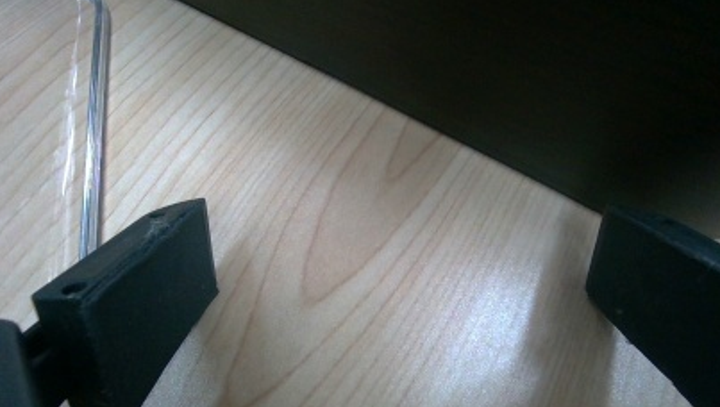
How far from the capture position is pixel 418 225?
0.332 ft

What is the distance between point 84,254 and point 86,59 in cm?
6.9

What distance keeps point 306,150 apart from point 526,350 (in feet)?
0.249

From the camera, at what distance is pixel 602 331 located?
3.54 inches

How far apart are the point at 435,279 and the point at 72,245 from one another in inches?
3.64

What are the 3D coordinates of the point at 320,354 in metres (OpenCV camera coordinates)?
(-0.009, 0.034, 0.088)

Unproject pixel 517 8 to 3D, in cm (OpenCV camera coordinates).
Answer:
(2.9, -3.6, 7.1)

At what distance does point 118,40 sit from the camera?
130 millimetres

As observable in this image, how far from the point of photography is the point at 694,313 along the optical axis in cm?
6.2

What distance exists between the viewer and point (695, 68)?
62mm

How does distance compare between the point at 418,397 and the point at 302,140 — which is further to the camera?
the point at 302,140

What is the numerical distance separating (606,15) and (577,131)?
0.089 ft

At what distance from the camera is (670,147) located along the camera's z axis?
74 mm

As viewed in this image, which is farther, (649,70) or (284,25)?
(284,25)

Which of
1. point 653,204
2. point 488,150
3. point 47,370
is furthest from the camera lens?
point 488,150

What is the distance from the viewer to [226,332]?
0.296ft

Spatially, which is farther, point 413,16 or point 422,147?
point 422,147

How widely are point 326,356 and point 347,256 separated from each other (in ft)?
0.079

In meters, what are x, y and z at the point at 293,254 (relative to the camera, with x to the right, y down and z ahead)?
(-0.017, 0.013, 0.098)

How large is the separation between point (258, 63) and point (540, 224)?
3.86 inches

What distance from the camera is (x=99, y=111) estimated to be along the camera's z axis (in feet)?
0.385

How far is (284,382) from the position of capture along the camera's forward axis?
8.6cm

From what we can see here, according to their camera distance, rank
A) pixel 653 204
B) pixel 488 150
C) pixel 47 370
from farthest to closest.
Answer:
1. pixel 488 150
2. pixel 653 204
3. pixel 47 370
